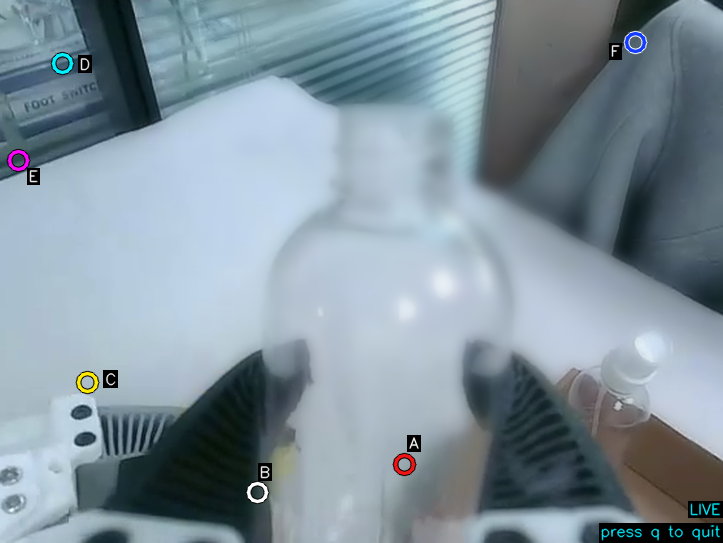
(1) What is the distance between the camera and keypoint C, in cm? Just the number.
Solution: 42.4
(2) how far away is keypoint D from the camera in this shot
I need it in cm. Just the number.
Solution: 70.2
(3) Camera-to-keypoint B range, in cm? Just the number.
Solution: 8.9
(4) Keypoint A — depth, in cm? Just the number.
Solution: 10.5
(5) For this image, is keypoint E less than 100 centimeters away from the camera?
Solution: Yes
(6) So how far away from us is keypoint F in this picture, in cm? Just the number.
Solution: 47.8
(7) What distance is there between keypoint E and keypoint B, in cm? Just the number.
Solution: 75.6
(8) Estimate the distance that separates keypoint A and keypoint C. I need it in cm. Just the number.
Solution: 37.9
